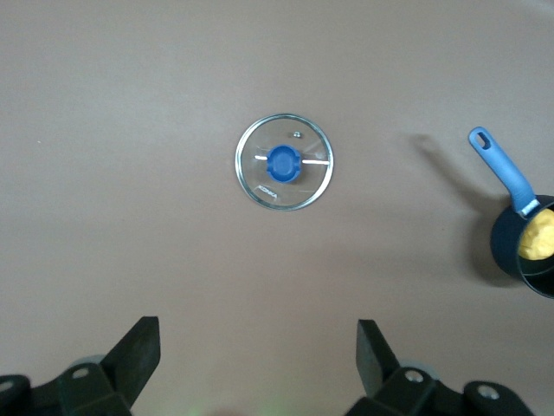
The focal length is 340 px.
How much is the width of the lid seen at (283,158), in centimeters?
17.4

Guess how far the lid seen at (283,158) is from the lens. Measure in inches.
21.6

